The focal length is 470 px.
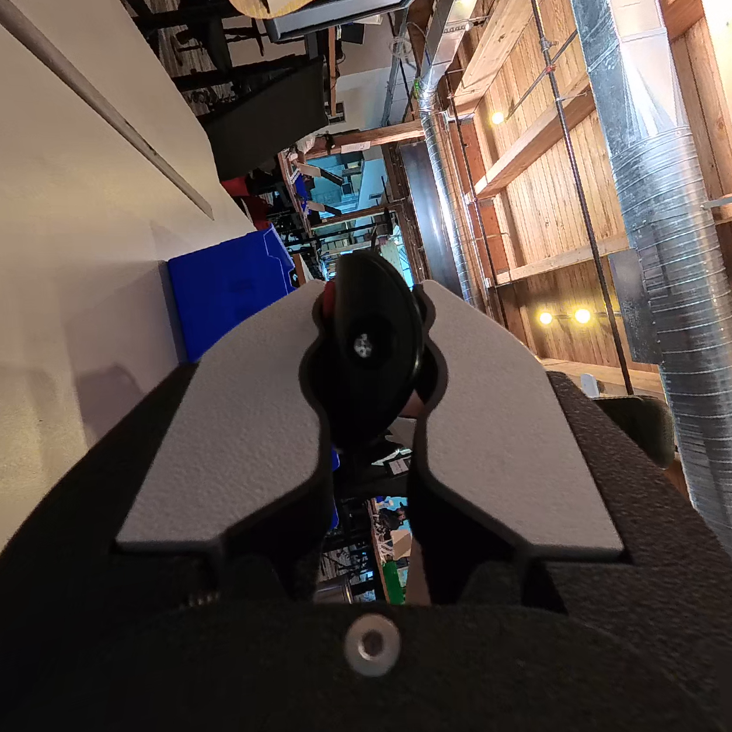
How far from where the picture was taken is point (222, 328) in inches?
17.03

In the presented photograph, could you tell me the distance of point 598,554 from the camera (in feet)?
0.214

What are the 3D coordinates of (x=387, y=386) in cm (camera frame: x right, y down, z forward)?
(0.5, 0.3, 9.9)

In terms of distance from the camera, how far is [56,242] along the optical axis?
25.6 cm

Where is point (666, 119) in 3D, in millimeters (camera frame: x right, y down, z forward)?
(1536, -1274, 2230)

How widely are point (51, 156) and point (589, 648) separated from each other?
33.6 centimetres

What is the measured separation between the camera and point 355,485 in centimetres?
213.9

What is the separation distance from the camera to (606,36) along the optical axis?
90.71 inches

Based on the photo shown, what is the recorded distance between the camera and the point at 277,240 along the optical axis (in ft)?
1.570

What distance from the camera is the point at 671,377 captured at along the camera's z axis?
102.47 inches

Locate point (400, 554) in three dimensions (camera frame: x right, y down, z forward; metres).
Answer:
(0.352, 1.841, 4.997)

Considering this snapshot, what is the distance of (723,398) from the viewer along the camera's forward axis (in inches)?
94.09

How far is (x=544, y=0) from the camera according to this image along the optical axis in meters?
4.002

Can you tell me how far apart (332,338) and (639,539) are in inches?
2.58

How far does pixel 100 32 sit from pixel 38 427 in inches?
14.21

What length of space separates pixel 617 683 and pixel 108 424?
0.286m

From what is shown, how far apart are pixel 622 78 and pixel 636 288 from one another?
1142 millimetres
